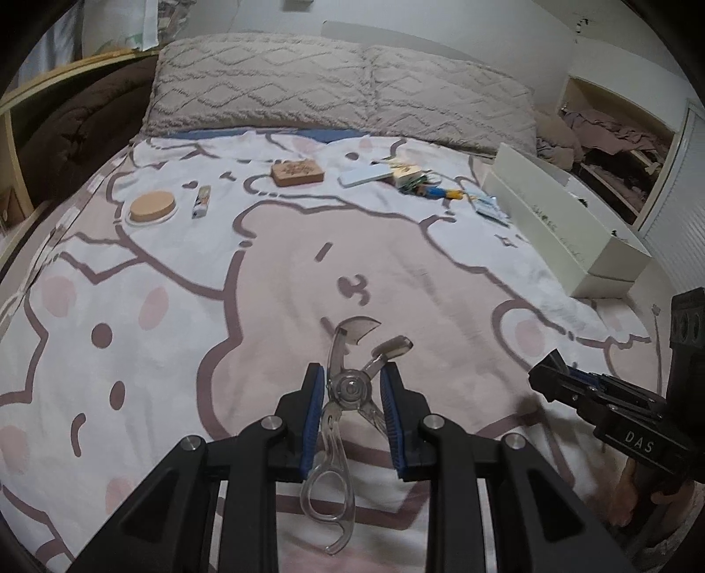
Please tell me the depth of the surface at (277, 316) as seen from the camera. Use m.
Approximately 0.209 m

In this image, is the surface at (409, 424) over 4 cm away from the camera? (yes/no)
Yes

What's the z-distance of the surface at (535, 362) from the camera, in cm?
Approximately 21.1 cm

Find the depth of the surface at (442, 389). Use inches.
Approximately 7.2 in

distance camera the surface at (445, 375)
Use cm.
Approximately 19.3 cm

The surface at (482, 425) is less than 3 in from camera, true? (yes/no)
No

